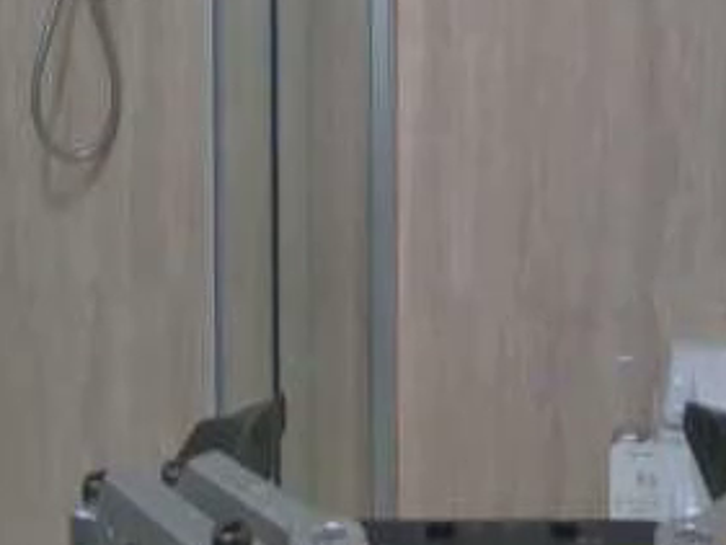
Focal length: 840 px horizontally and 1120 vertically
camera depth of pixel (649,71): 110.6cm
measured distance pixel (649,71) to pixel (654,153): 8.6cm
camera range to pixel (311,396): 108.4cm
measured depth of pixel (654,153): 111.4cm
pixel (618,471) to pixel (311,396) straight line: 38.4cm
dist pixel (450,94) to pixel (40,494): 77.7cm
